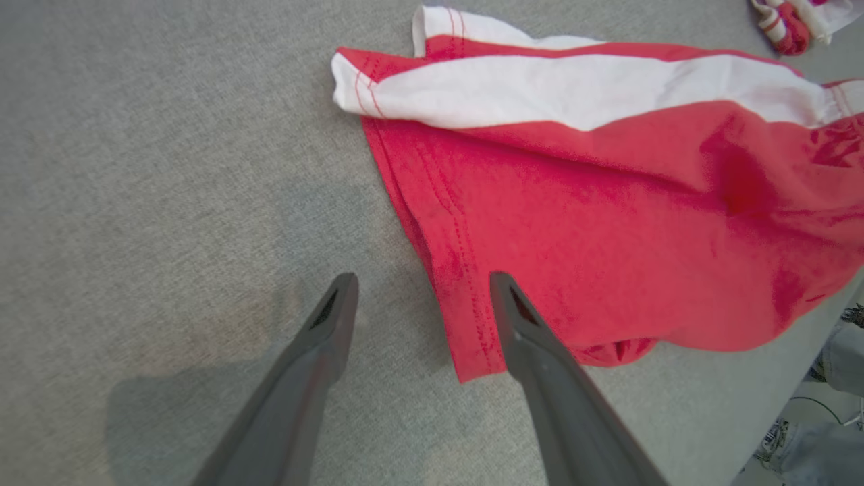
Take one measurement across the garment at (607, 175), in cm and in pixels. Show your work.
Actual size ≈ 18.1 cm
Edge pixels: (593, 40), (627, 362)
Size in the image = √((627 - 593)² + (362 - 40)²) = 324 px
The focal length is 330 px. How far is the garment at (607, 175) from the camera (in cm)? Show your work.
Distance from the camera = focal length · actual size / size in the image = 330 · 18.1 / 324 = 18.4 cm
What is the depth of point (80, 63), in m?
0.13
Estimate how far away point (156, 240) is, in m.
0.13
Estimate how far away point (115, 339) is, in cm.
12.1
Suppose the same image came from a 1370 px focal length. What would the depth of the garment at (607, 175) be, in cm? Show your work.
Distance from the camera = focal length · actual size / size in the image = 1370 · 18.1 / 324 = 76.5 cm
